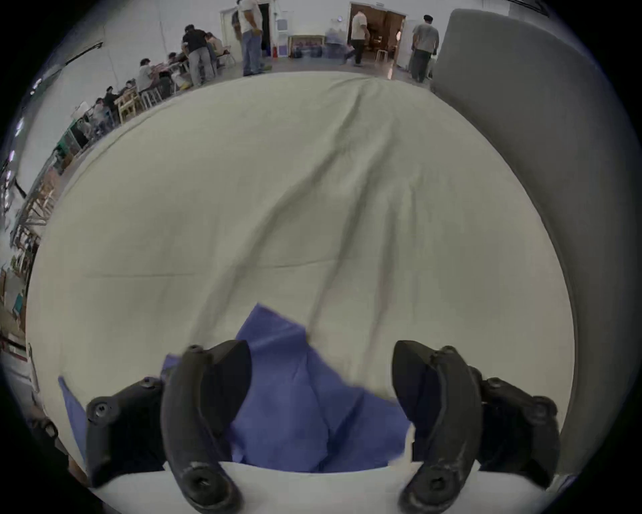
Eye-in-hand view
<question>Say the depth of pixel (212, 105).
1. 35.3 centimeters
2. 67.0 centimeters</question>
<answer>1. 35.3 centimeters</answer>
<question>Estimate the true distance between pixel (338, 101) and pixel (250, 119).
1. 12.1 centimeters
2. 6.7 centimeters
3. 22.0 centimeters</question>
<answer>3. 22.0 centimeters</answer>
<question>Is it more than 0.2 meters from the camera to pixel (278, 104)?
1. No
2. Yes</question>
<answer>2. Yes</answer>
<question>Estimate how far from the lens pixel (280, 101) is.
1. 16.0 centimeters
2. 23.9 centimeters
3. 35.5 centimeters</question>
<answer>3. 35.5 centimeters</answer>
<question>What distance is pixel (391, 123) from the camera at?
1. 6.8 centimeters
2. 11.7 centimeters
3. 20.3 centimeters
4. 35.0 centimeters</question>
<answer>4. 35.0 centimeters</answer>
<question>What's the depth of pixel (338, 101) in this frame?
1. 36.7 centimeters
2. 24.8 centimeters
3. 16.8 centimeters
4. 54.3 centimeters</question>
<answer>1. 36.7 centimeters</answer>
